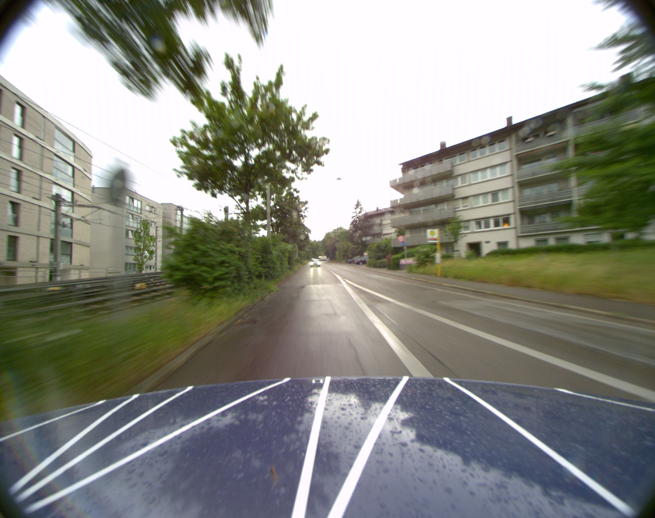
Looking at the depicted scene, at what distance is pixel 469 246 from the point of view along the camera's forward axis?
1063 inches

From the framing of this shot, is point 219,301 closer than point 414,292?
Yes

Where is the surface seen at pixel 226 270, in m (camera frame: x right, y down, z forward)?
(-2.90, 0.24, 6.52)

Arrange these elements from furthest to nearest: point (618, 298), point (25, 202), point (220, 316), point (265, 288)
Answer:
point (25, 202) > point (265, 288) > point (618, 298) > point (220, 316)

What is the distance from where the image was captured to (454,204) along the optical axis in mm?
26727

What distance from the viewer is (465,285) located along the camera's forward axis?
34.0ft

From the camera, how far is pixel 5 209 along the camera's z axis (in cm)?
1844

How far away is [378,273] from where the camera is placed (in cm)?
1750

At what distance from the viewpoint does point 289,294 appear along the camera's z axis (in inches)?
442

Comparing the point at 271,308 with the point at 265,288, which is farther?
the point at 265,288

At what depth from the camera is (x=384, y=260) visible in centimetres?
3057

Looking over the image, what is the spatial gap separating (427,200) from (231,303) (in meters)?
29.7

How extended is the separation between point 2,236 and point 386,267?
32.0m

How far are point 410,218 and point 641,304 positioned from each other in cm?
2556

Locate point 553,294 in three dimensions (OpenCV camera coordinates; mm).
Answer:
(7134, 1036, 7291)

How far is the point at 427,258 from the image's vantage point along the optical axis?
20481 millimetres

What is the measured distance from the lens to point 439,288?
9468 mm

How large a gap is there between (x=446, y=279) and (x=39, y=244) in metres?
34.3

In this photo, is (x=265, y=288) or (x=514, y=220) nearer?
(x=265, y=288)

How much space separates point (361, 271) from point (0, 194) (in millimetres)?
29108

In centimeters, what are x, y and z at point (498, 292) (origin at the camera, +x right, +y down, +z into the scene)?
(633, 115, 859)

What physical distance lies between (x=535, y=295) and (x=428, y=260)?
11449 mm

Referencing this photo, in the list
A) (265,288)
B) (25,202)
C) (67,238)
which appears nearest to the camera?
(265,288)
